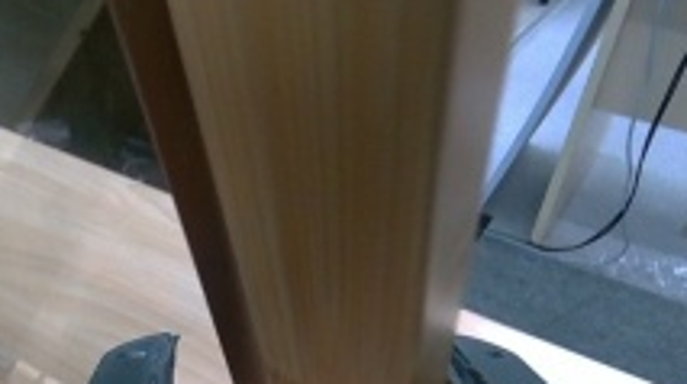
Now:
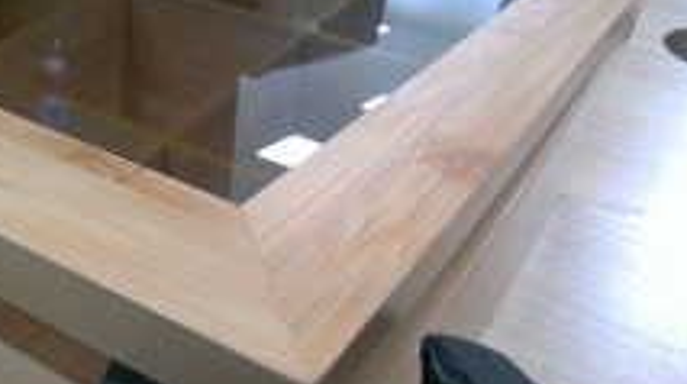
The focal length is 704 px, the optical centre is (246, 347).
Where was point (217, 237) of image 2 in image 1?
out of view
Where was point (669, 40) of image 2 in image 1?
out of view
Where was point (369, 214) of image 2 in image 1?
out of view
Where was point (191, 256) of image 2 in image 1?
out of view
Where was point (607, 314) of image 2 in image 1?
out of view
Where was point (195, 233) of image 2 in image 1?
out of view
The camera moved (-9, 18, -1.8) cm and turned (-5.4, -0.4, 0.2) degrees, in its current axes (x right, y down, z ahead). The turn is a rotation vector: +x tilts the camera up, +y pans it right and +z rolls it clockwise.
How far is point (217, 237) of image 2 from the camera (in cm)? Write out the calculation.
Same point in image 1: out of view, so can't triangulate
Estimated depth ≈ 8.5 cm
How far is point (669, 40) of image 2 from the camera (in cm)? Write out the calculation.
Same point in image 1: out of view, so can't triangulate
Estimated depth ≈ 37.1 cm
